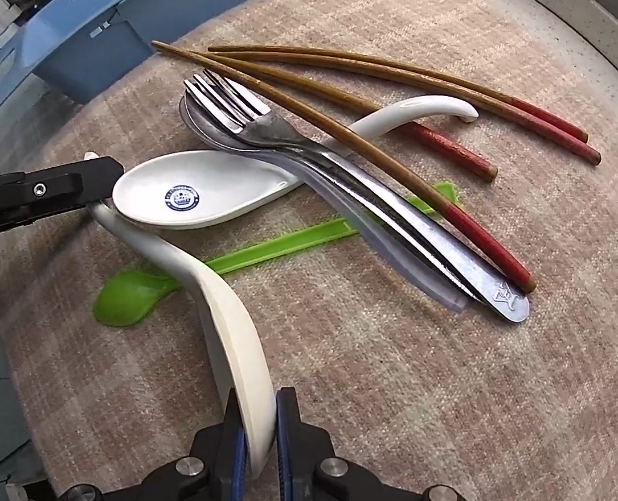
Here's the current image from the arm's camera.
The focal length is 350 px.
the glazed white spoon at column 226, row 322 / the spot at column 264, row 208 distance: 6cm.
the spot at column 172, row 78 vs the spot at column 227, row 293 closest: The spot at column 227, row 293.
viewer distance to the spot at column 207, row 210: 14cm.
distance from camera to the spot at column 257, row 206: 14cm.
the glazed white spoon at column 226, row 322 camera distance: 11cm.
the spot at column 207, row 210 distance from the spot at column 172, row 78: 11cm.
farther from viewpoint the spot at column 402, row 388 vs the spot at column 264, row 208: The spot at column 264, row 208.
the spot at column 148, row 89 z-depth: 19cm.
